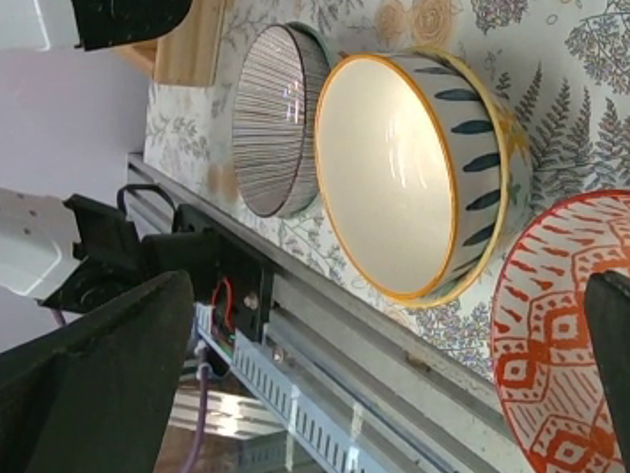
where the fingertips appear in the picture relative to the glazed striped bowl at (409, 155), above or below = below
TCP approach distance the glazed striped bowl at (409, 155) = 15.1 centimeters
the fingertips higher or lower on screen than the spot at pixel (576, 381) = higher
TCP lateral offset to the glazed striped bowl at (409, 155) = 0.8 centimeters to the right
